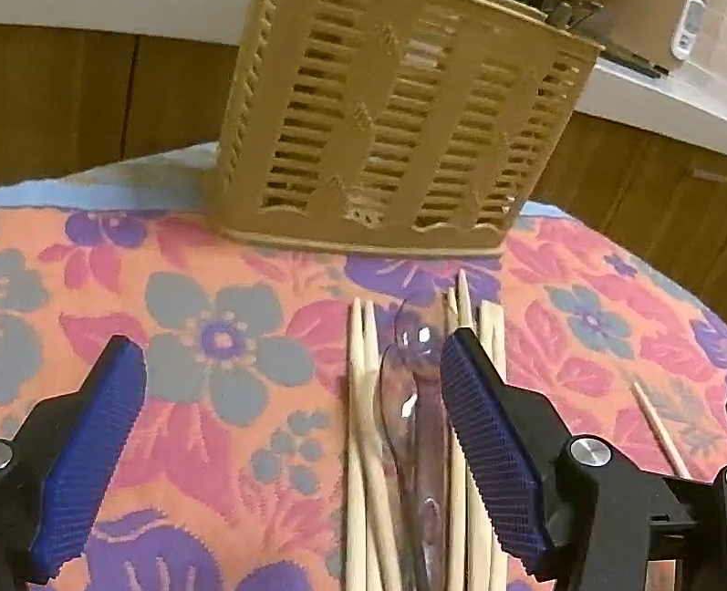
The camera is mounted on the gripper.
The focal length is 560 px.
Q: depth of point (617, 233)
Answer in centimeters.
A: 72.5 centimeters.
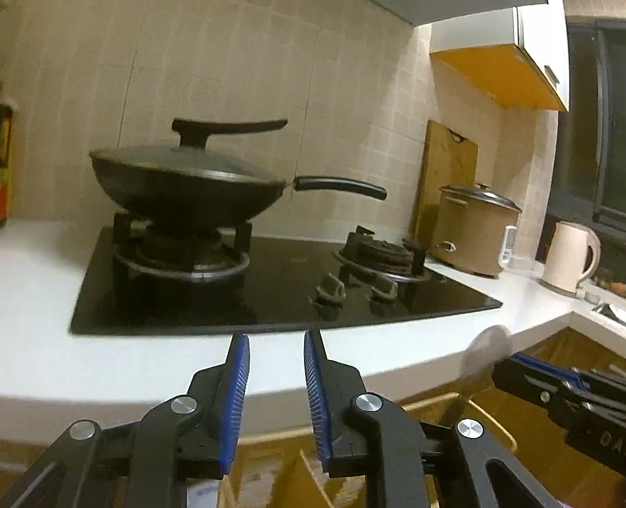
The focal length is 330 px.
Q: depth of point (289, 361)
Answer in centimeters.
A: 29.4 centimeters.
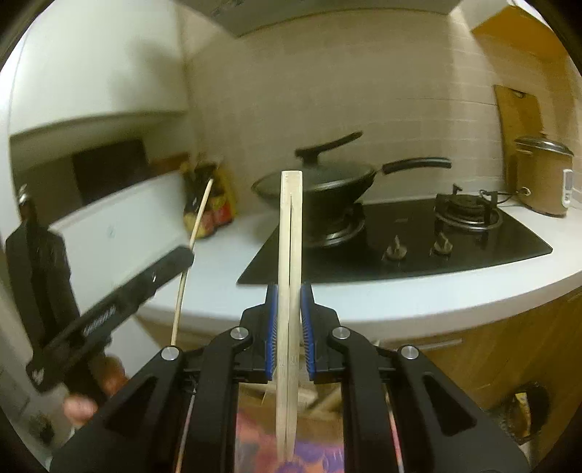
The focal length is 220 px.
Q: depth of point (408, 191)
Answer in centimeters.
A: 74.1 centimeters.
